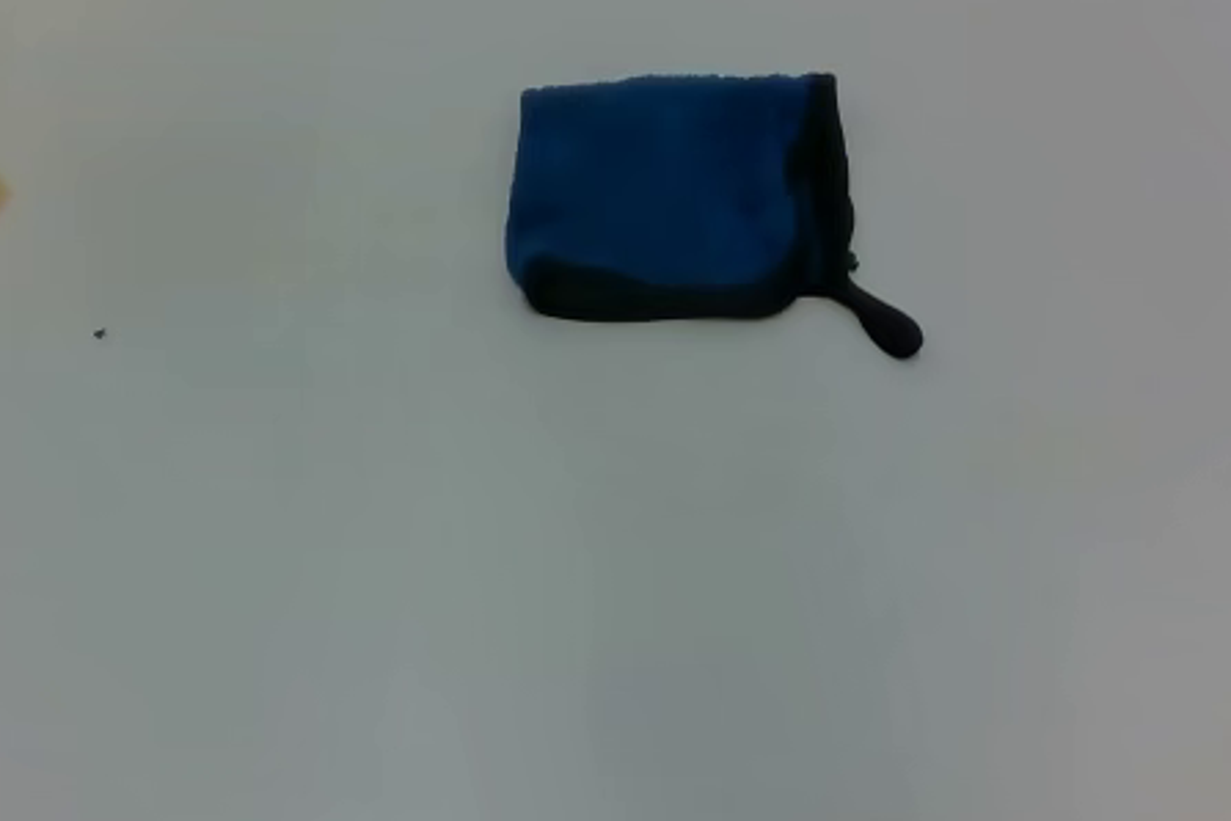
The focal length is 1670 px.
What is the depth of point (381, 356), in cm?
59.5
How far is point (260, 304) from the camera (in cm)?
60.8
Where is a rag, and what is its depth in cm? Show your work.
Pixel: (681, 199)
Edges: (514, 175), (853, 216)
Span in the image = √((853 - 514)² + (216 - 175)²) = 341 px
Physical span ≈ 12.6 cm
Distance from the camera = focal length · physical span / span in the image = 1670 · 12.6 / 341 = 61.7 cm
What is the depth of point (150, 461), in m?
0.572
